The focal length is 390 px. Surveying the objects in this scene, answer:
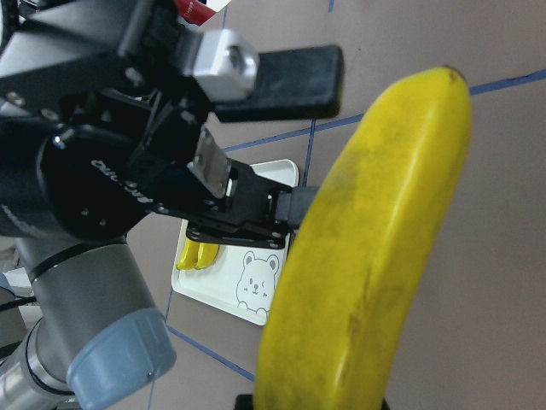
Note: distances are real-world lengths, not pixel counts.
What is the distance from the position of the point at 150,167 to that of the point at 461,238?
0.331 m

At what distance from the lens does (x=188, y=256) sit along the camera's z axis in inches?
31.64

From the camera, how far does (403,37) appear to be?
521 millimetres

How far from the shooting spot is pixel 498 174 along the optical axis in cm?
38.6

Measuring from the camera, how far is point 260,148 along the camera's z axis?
0.737 meters

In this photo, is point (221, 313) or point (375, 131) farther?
point (221, 313)

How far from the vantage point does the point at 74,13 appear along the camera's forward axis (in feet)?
0.460

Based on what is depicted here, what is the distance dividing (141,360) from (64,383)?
0.281 feet

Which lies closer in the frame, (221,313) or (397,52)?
(397,52)

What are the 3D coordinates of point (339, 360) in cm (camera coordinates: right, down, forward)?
(1.9, 4.6, 11.7)

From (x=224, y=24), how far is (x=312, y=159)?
0.569m

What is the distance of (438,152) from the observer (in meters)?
0.132

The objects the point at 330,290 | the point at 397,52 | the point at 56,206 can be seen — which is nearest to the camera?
the point at 330,290

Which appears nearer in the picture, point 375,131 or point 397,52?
point 375,131

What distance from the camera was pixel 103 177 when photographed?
217 mm

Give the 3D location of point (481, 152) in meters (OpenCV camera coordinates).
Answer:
(0.213, -0.053, 0.405)

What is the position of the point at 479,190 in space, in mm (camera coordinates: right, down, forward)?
(207, -14, 398)

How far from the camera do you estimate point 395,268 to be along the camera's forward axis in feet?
0.407

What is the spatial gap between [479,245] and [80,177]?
357 millimetres

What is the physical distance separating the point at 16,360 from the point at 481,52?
0.545 metres

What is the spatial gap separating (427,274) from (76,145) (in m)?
0.364

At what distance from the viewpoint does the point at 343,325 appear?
11.8cm

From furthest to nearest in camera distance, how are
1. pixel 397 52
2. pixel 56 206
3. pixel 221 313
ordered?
pixel 221 313 > pixel 397 52 > pixel 56 206
